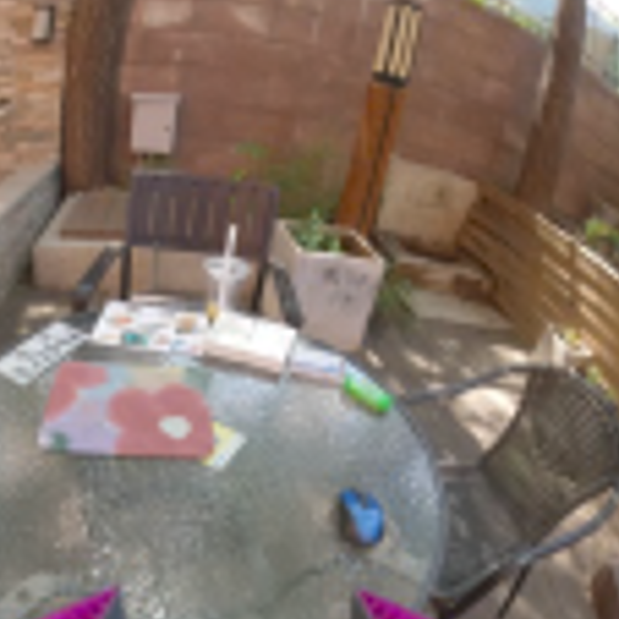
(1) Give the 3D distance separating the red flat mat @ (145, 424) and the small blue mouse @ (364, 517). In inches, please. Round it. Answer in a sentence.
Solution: A string stretched from the red flat mat @ (145, 424) to the small blue mouse @ (364, 517) would measure 13 inches.
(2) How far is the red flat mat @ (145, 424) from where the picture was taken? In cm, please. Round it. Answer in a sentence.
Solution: Relative to the camera, the red flat mat @ (145, 424) sits at a depth of 65 centimetres.
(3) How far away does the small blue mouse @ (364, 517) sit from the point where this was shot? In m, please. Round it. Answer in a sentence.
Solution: Seen from the camera, the small blue mouse @ (364, 517) lies at a depth of 0.57 metres.
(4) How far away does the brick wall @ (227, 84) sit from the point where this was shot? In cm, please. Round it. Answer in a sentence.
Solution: Looking through the camera, the brick wall @ (227, 84) is about 325 centimetres away.
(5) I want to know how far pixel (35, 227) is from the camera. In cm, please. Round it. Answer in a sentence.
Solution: Looking through the camera, pixel (35, 227) is about 261 centimetres away.
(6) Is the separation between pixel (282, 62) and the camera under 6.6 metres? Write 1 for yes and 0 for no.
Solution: 1
